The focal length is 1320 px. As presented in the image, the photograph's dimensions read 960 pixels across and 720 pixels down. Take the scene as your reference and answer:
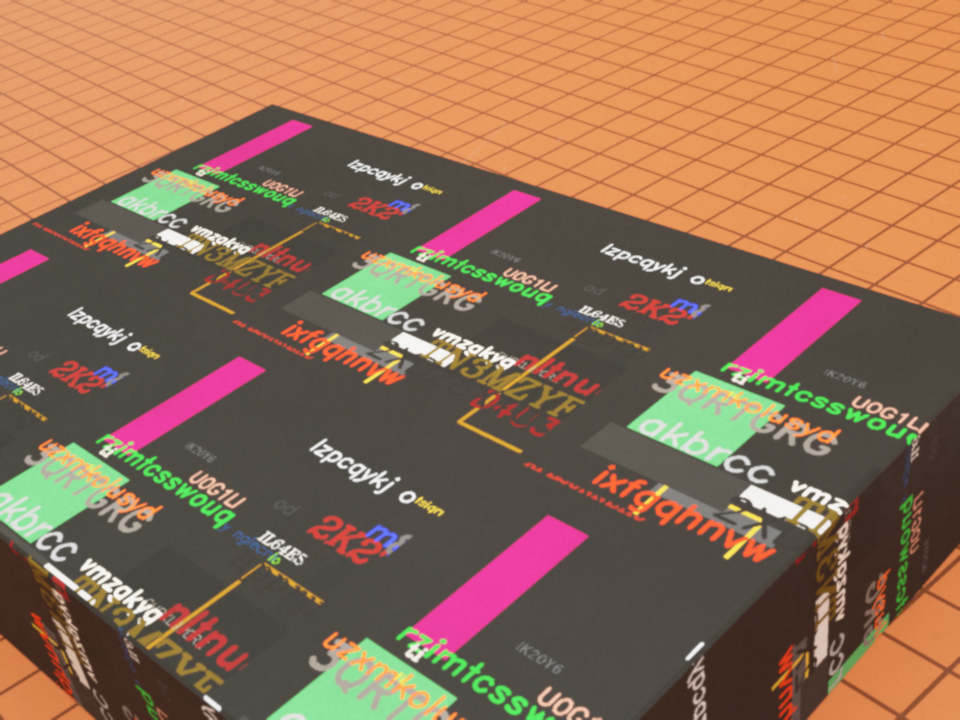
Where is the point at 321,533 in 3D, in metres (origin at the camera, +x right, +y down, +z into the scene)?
(-0.034, 0.037, 0.278)

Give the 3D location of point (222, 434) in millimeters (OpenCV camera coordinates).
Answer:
(-61, 18, 313)

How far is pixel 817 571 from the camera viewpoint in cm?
26.6

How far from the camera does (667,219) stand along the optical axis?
481 millimetres

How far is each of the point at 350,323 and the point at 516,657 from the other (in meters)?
0.129

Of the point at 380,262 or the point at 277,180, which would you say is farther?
the point at 277,180

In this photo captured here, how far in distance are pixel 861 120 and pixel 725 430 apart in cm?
28.1

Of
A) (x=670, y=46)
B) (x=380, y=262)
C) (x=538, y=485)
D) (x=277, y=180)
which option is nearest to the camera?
(x=538, y=485)

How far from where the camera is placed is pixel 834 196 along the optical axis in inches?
18.90

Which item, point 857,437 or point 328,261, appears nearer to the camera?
point 857,437

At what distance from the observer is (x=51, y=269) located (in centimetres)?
39.3

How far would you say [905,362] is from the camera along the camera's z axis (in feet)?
0.994

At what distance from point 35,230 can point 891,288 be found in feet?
0.900

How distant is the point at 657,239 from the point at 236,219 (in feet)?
0.430

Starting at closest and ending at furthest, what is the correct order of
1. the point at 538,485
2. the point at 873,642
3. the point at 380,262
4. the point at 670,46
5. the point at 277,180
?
the point at 538,485 → the point at 873,642 → the point at 380,262 → the point at 277,180 → the point at 670,46

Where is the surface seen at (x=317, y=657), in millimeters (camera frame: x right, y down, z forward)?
(-31, 56, 249)

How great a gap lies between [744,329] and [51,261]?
209 mm

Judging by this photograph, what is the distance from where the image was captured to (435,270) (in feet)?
1.196

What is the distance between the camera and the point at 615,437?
0.293 metres

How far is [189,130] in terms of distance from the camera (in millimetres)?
605

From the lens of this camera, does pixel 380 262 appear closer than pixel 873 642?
No

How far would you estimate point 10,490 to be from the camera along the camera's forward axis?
30.4 cm

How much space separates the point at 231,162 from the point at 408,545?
21.0 centimetres
